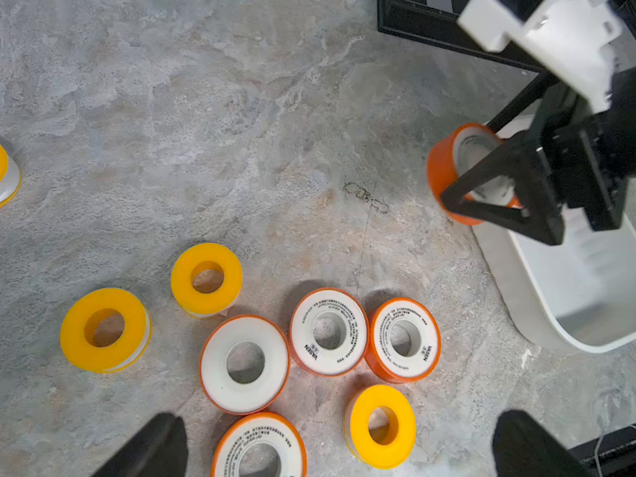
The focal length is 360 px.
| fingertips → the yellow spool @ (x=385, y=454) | 244 millimetres. |
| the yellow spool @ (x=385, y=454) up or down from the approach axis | Down. |
